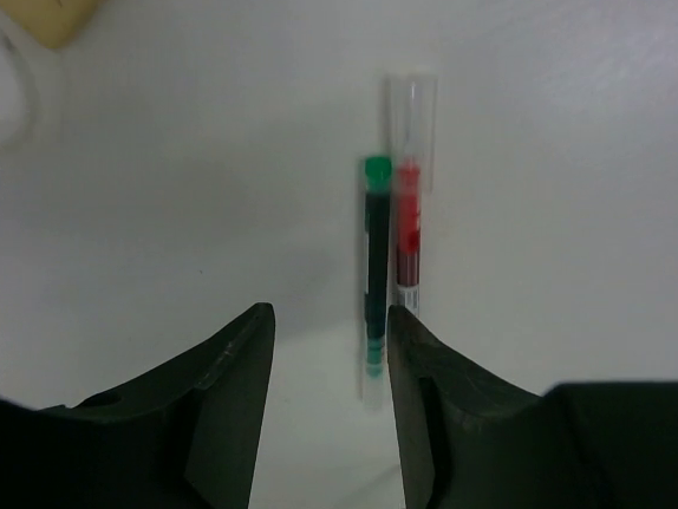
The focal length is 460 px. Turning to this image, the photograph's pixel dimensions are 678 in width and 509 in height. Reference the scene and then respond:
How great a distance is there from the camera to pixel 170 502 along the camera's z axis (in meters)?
0.068

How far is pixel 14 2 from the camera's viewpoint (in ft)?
0.439

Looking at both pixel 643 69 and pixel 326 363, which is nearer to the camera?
pixel 643 69

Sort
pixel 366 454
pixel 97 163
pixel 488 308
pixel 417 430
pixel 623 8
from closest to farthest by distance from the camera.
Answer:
pixel 417 430 → pixel 623 8 → pixel 97 163 → pixel 488 308 → pixel 366 454

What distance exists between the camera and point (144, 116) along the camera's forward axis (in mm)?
162

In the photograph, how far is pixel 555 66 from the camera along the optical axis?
0.148m

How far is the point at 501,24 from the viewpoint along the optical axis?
14.1 centimetres

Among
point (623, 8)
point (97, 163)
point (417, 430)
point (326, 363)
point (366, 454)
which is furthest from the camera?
point (366, 454)

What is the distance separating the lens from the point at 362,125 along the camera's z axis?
0.161 metres

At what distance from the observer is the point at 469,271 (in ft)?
0.645

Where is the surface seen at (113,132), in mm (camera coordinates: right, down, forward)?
(-80, -43, 166)

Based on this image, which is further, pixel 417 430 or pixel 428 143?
pixel 428 143

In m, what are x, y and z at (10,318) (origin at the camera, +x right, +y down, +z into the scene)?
(-0.158, 0.031, 0.222)

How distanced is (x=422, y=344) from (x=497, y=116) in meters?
0.094

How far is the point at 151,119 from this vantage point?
162 mm

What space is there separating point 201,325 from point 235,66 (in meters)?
0.121

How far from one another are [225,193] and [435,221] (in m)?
0.083

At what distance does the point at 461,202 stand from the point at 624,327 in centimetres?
10.9

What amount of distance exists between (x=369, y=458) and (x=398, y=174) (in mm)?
197

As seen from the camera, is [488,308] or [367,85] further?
[488,308]

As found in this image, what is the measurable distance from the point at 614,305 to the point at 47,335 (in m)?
0.271

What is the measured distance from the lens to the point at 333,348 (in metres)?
0.227

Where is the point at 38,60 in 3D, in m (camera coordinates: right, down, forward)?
(-0.097, -0.063, 0.150)
